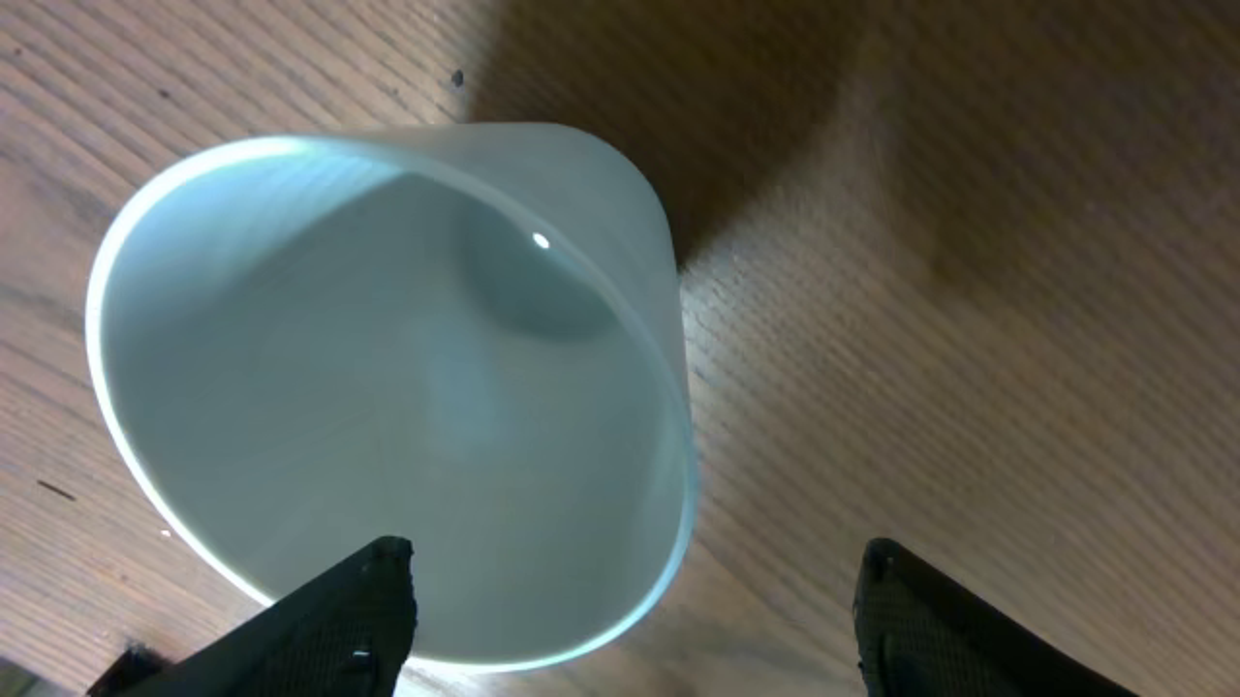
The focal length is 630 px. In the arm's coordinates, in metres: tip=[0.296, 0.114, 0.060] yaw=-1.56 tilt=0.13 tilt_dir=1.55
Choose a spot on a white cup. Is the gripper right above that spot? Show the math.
White cup: pixel (384, 337)
Spot straight below the gripper: (617, 577)
Error right in the picture ≈ -0.054 m
Error up in the picture ≈ 0.019 m
Picture right, in the arm's axes = (cos(yaw), sin(yaw)) = (cos(-1.56), sin(-1.56)) = (0.011, -1.000)
Picture up, in the arm's axes = (-sin(yaw), cos(yaw)) = (1.000, 0.011)
Move = error right × picture right + error up × picture up = -0.054 × (0.011, -1.000) + 0.019 × (1.000, 0.011) = (0.018, 0.054) m
New position = tip + move = (0.296, 0.114) + (0.018, 0.054) = (0.314, 0.168) m
Distance to move = √(0.018² + 0.054²) = 0.057 m
Lined up (within 0.02 m)? 0.057 ≥ 0.02, so no
